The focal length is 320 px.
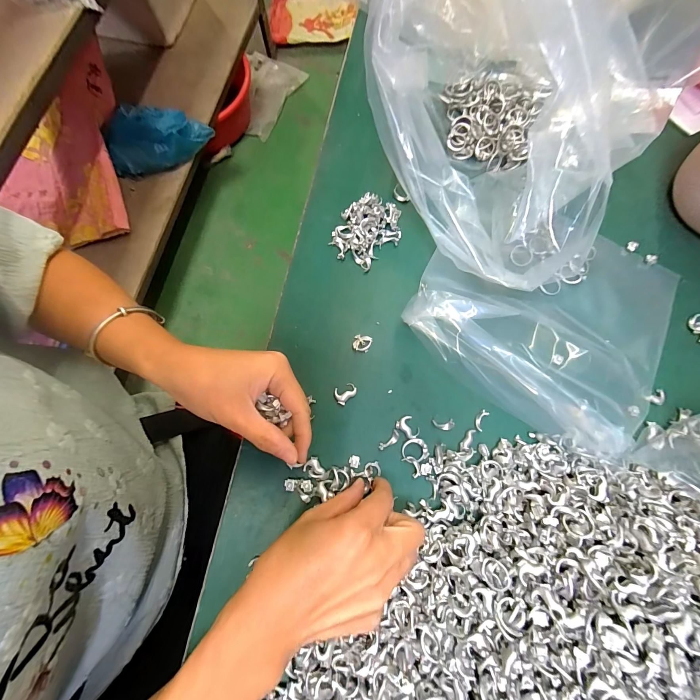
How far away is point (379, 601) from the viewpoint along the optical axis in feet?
0.620

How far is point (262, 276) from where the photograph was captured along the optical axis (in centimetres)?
111.5

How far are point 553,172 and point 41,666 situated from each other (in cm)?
43.1

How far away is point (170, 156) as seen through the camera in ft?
2.948

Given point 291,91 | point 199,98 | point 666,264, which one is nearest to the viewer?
point 666,264

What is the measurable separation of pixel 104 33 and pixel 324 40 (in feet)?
2.469

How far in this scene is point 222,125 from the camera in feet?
3.827

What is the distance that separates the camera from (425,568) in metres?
0.241

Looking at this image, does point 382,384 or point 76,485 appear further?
point 382,384

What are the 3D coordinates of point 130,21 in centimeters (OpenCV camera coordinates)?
(-68.7, -103.0, 99.6)

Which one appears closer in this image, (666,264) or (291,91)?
(666,264)

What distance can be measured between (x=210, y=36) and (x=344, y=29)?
1.657ft

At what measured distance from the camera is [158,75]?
1.018 meters

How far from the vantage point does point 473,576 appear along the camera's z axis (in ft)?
0.752

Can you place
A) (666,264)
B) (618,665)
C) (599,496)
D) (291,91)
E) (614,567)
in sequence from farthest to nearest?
(291,91) → (666,264) → (599,496) → (614,567) → (618,665)

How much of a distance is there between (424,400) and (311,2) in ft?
5.659

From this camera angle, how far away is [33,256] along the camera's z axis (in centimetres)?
25.5

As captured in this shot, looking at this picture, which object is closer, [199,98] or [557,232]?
[557,232]

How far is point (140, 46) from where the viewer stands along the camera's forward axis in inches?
40.58

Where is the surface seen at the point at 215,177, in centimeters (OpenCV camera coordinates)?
(-47.8, -61.6, 113.5)

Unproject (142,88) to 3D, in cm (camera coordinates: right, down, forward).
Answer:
(-68.6, -86.2, 105.1)

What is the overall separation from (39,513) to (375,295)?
27.1 cm

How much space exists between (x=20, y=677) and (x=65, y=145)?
119.6 centimetres
